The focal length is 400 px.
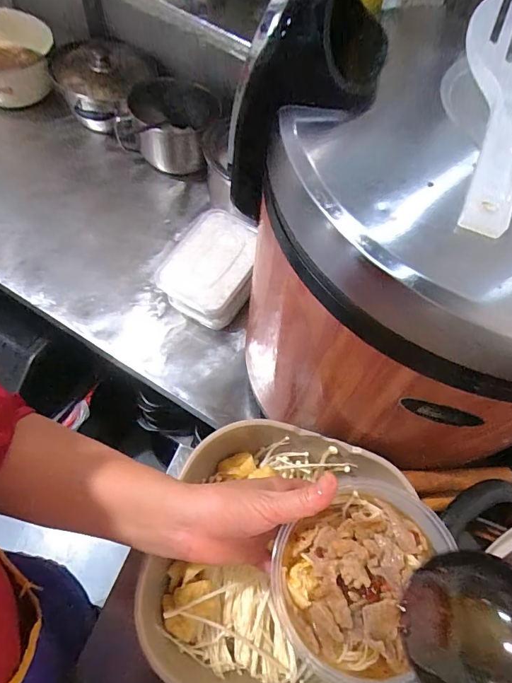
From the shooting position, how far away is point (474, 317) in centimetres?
22.8

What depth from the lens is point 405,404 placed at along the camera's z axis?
302 mm

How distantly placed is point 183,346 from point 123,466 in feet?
1.114

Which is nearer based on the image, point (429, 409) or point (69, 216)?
point (429, 409)

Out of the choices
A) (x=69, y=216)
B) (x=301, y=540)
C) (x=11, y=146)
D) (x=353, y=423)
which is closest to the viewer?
(x=301, y=540)

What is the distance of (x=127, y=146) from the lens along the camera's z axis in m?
0.824

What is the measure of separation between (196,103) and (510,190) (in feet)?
2.433

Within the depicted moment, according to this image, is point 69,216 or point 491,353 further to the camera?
point 69,216

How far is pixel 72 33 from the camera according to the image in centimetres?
96.3

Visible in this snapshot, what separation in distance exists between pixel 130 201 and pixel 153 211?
0.050m

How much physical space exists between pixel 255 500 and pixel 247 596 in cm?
14.6

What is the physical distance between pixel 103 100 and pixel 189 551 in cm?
82.6

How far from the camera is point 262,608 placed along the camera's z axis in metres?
0.344

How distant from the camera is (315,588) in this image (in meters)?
0.273

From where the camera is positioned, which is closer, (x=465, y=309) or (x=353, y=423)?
(x=465, y=309)

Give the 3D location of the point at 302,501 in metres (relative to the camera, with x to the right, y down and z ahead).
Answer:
(0.034, 0.117, 0.274)

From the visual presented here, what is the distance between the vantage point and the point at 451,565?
0.240m

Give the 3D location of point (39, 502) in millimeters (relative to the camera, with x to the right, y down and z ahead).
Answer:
(-167, 126, 302)

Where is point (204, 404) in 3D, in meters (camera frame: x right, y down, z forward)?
(-0.075, 0.098, 0.593)

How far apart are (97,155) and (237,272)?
448 millimetres

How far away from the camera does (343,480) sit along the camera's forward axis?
30.8cm

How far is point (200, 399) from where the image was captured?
1.956ft

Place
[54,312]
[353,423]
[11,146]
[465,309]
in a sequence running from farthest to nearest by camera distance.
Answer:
[11,146] > [54,312] > [353,423] > [465,309]
